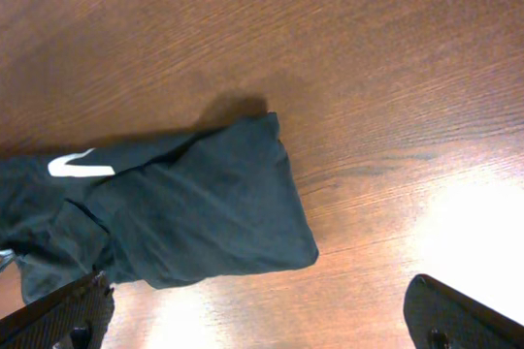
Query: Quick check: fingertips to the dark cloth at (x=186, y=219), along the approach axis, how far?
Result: about 22.0 cm
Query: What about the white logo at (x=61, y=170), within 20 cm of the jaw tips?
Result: no
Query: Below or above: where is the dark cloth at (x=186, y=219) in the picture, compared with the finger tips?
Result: above
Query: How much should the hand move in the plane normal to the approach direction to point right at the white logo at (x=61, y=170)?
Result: left by 23.1 cm, down by 7.7 cm
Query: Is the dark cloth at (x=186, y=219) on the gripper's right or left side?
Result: left
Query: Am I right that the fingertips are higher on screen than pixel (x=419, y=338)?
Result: yes
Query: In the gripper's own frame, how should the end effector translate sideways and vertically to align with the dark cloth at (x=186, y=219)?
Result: left by 8.0 cm, down by 11.8 cm
